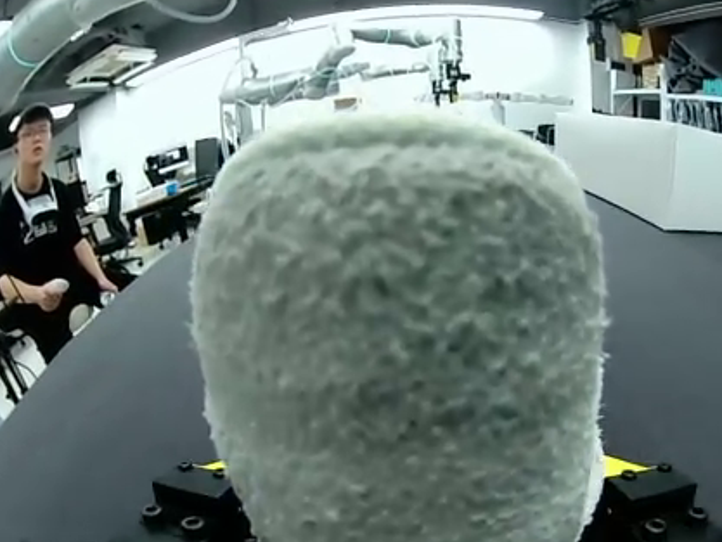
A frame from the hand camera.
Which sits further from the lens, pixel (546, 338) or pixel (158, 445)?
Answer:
Pixel (158, 445).
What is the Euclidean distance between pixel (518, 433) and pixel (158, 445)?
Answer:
7.1 inches.
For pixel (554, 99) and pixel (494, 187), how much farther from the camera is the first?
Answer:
132.3 inches.
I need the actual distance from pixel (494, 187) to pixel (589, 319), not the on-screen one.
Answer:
0.9 inches.
